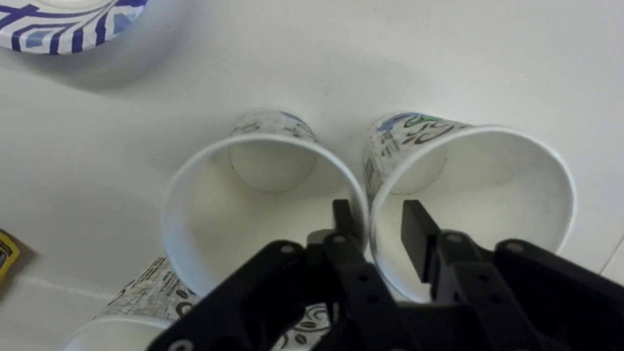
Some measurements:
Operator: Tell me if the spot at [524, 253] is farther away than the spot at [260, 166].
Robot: no
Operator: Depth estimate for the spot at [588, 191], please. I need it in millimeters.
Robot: 270 mm
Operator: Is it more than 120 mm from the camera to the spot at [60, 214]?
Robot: yes
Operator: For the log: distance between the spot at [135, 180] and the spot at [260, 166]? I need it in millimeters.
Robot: 92 mm
